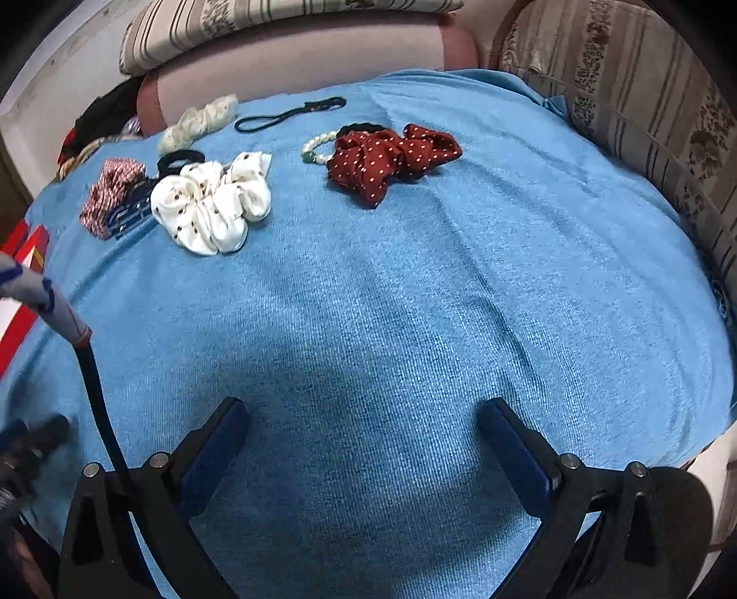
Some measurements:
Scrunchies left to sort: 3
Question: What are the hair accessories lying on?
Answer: They are lying on a blue cloth.

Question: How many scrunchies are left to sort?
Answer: 3 scrunchies

Question: Find the depth of the blue cloth at column 414, row 300. In centimeters, please. Answer in JSON.
Answer: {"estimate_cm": 13.1}

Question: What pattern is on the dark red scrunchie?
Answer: Dots

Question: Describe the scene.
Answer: Several scrunchies and hair ties lie toward the far side of a blue cloth, with patterned cushions behind and to the right. The two dark fingers of a gripper reach in from the bottom, and the cloth between them is empty.

